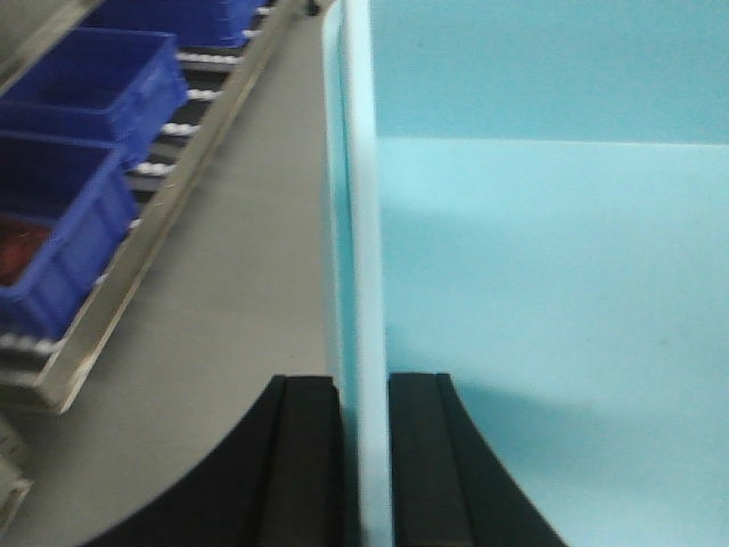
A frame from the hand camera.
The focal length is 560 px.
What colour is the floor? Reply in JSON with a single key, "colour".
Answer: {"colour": "grey"}
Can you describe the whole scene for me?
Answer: Dark gripper fingers at the bottom of the view sit on either side of the wall of a pale blue bin, whose visible interior looks empty. To the left, past a stretch of plain grey floor, several dark blue bins are lined up on what looks like a roller conveyor with a metal side rail.
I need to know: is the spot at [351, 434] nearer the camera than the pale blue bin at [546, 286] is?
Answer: yep
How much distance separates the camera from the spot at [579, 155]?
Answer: approx. 218 millimeters
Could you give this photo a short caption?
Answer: A gripper's dark fingers reach over the rim of an empty-looking bin beside a conveyor.
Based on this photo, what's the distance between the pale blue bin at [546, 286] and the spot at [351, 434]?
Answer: approx. 110 millimeters
